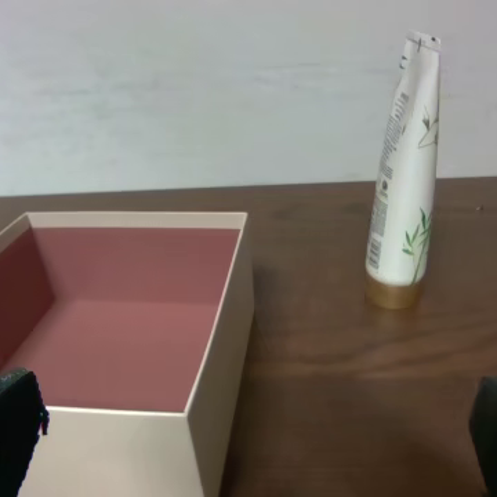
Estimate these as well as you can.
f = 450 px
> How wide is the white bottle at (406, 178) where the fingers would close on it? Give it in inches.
Roughly 1.5 inches.
